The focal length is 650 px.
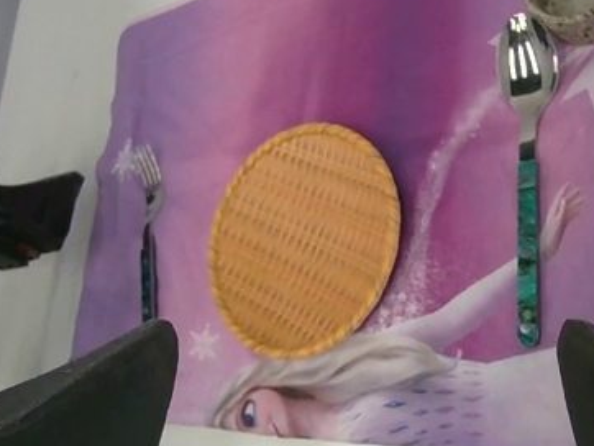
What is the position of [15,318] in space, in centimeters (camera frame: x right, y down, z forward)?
(-30.1, 10.4, 73.2)

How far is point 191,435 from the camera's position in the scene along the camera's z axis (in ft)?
1.714

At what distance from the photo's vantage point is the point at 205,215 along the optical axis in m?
0.573

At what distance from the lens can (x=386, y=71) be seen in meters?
0.488

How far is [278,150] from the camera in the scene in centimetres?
52.6

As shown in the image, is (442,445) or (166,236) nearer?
(442,445)

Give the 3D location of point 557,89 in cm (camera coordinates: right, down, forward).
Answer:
(16.6, -8.6, 39.6)

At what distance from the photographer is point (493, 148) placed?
414mm

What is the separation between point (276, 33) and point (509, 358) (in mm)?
353

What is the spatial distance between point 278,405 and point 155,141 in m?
0.302

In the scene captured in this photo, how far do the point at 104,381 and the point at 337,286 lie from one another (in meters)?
0.353

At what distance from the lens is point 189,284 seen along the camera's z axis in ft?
1.854

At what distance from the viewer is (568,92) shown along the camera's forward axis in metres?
0.390

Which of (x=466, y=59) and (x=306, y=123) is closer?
(x=466, y=59)

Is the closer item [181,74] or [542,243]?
[542,243]

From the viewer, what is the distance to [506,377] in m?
0.371

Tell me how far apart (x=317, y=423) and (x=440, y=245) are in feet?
0.501

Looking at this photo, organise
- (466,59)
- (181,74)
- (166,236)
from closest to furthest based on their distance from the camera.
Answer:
(466,59) → (166,236) → (181,74)

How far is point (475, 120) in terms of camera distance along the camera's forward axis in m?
0.428

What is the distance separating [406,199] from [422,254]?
4.4 cm

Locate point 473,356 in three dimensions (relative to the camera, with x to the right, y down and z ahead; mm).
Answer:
(110, 83, 388)

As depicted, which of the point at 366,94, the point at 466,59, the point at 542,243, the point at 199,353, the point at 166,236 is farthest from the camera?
the point at 166,236

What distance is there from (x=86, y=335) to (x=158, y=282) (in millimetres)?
108
